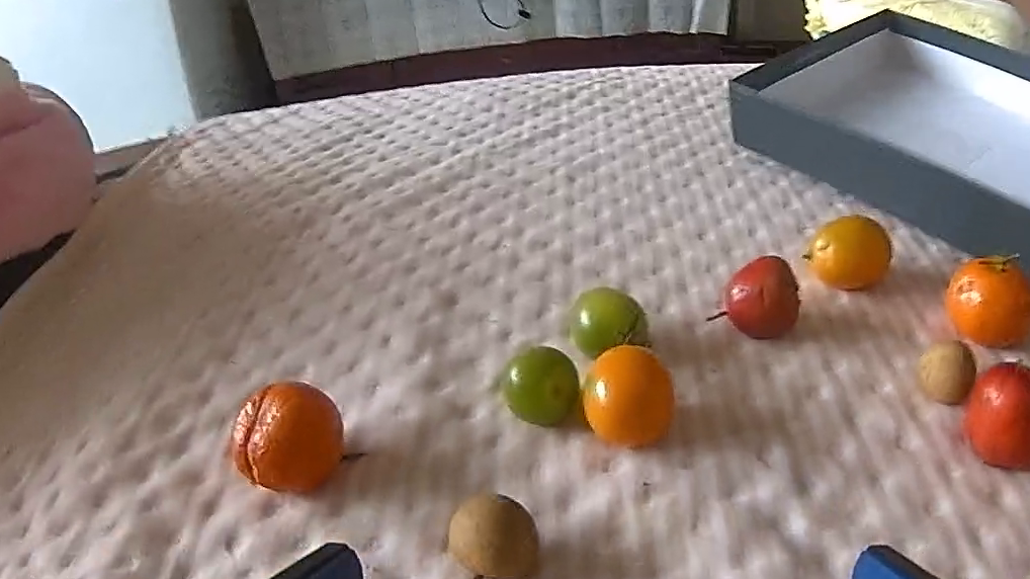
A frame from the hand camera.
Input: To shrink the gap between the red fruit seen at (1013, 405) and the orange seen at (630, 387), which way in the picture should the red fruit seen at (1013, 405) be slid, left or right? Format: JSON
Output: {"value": "left"}
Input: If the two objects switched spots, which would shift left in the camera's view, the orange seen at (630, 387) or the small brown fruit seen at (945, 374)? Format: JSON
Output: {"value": "the small brown fruit"}
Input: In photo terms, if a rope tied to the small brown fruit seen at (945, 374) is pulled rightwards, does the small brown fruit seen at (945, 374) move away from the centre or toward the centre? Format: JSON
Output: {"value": "away from the centre"}
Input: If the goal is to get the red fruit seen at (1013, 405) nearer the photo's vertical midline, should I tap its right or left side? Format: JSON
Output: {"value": "right"}
